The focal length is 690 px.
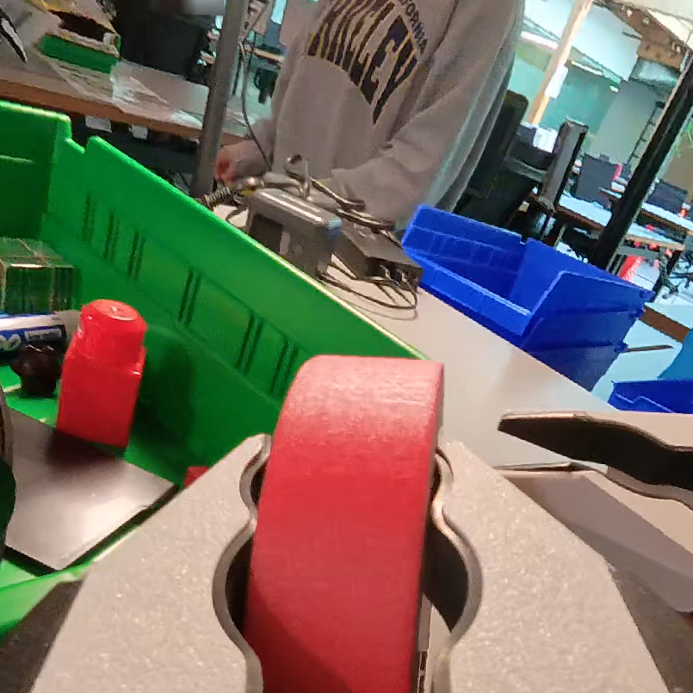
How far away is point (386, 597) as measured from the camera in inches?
3.67

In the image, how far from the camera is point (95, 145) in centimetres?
39.3

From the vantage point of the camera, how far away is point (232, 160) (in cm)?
141.4

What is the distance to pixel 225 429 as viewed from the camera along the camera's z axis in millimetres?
324

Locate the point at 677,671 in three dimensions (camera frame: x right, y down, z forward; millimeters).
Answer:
(37, 37, 71)

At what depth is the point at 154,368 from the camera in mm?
359

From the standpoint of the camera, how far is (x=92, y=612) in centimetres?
8.2

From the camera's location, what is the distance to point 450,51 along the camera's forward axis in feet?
3.80

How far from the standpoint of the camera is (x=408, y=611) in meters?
0.09

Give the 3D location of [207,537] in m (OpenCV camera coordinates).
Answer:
(-0.020, 0.028, 0.097)

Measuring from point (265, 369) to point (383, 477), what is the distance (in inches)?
8.33

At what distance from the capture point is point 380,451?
0.344 feet

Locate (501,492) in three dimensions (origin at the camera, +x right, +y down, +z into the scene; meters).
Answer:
(0.024, 0.024, 0.107)
